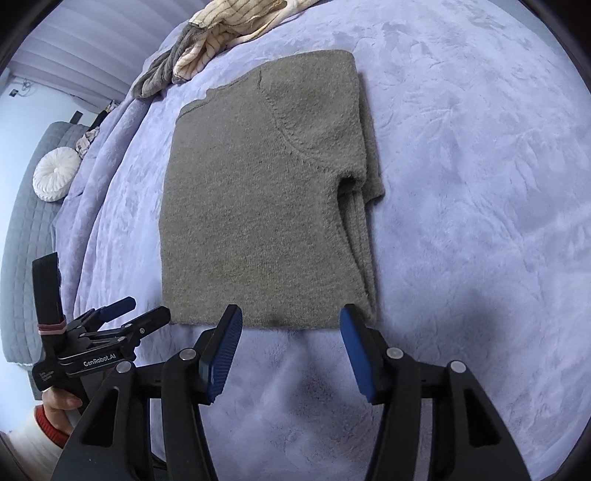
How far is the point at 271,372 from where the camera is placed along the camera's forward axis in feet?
0.517

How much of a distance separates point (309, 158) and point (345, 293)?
0.096m

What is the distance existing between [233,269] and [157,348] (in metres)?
0.175

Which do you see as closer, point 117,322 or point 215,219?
point 215,219

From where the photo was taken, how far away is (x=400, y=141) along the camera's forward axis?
15.4cm

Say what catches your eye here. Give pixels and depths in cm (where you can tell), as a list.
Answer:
- sweater (258, 192): 17.0 cm
- white round cushion (55, 173)

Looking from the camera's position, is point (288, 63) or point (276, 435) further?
point (288, 63)

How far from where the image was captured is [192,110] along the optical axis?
25.2cm

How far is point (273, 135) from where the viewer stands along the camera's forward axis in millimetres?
176

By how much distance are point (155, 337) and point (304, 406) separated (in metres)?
0.208

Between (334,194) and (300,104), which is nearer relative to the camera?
(334,194)

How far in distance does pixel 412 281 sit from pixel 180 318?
0.201m

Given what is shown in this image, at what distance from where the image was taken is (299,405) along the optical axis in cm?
13.7

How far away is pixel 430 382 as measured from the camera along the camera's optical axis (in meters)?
0.060

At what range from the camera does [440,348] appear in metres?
0.108

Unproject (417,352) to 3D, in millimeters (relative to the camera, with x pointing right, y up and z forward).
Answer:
(76, -68, 114)

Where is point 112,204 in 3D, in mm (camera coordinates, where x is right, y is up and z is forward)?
(-440, 94, 415)

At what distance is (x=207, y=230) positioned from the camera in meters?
0.184
